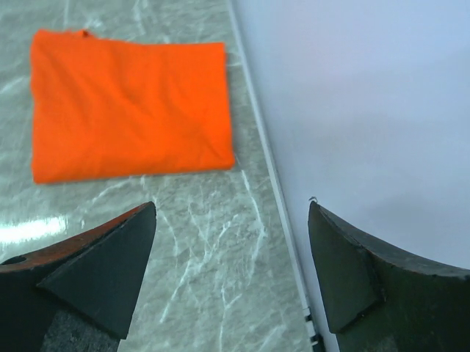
**What's the distance between the gripper's fingertips and the cloth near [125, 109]? Tell me briefly.**
Distance from the fingertips to the cloth: 28.0 cm.

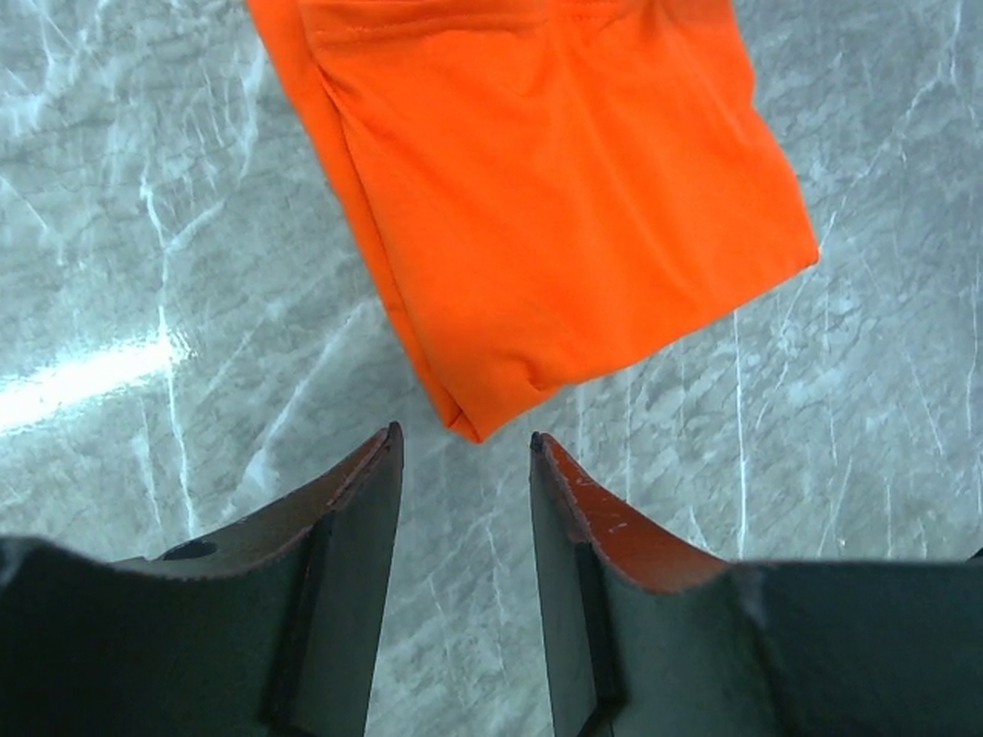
**What's the distance between the gripper's fingertips and the cloth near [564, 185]? Tell me briefly.**
Distance from the fingertips to the cloth: 17.0 cm.

